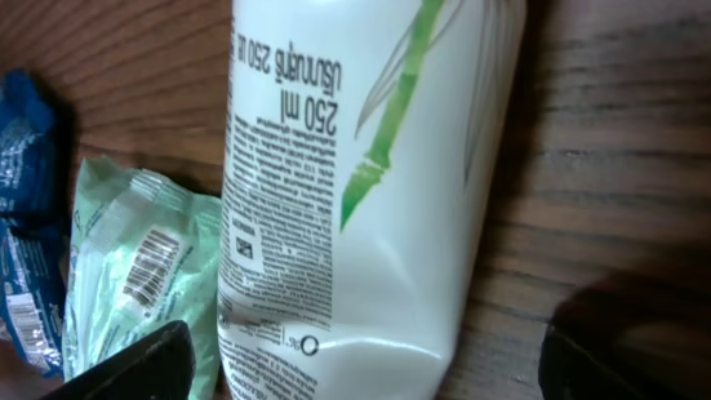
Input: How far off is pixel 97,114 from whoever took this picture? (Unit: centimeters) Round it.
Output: 20cm or so.
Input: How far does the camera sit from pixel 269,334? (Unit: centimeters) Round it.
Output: Roughly 10cm from the viewpoint.
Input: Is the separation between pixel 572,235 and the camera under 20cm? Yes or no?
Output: yes
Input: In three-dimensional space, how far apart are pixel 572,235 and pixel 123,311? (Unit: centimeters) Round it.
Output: About 14cm, straight-line.
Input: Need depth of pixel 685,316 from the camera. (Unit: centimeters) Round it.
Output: It's roughly 8cm from the lens.
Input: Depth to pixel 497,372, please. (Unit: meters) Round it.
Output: Roughly 0.11m.
